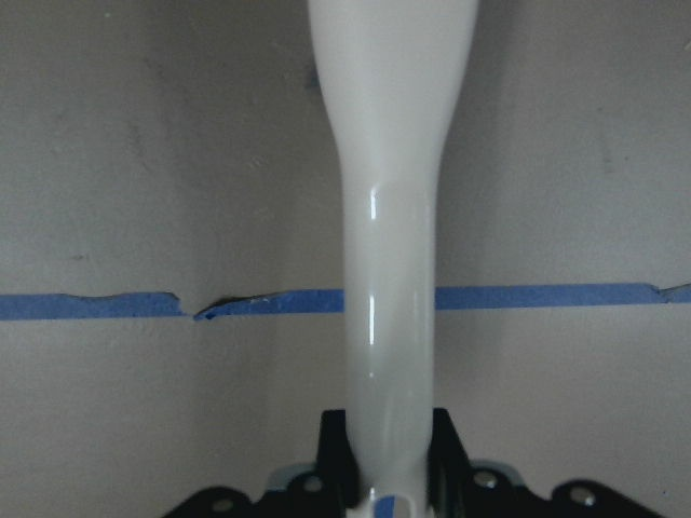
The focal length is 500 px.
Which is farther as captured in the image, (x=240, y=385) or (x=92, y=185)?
(x=240, y=385)

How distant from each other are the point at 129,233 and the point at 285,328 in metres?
0.066

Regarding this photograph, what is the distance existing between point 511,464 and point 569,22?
19.0 cm

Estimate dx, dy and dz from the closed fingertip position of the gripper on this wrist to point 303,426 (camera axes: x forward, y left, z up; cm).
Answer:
(5.2, 3.1, -1.3)

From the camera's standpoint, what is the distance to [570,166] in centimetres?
18.3

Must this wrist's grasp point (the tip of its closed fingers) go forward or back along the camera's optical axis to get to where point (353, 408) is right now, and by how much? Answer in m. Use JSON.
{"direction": "back", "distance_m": 0.032}

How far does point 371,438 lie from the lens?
0.128 metres

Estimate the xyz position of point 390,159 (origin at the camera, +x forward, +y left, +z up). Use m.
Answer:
(0.114, -0.009, 0.022)

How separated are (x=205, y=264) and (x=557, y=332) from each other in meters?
0.145

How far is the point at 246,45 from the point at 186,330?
104 mm

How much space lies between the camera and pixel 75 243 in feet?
0.558

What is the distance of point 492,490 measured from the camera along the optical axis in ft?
0.358

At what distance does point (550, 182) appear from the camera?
0.604 feet

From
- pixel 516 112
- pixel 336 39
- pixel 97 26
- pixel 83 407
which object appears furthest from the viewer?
pixel 83 407

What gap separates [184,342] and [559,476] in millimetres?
189

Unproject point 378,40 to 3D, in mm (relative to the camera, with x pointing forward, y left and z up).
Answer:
(111, -6, 48)

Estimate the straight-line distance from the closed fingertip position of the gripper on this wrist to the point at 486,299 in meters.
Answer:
0.072

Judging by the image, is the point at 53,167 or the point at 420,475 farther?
the point at 53,167

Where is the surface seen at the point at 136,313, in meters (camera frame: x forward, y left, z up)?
(0.183, 0.079, -0.021)

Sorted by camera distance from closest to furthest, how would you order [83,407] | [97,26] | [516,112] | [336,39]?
1. [336,39]
2. [97,26]
3. [516,112]
4. [83,407]

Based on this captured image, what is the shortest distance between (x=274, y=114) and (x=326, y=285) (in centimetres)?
6.5

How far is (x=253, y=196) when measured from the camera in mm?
172

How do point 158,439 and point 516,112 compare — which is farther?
point 158,439

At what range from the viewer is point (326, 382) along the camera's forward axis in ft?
0.673

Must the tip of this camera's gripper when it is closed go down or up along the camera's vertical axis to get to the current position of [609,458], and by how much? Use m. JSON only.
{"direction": "down", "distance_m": 0.039}

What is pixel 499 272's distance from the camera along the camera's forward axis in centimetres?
19.6

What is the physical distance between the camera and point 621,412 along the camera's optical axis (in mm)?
232
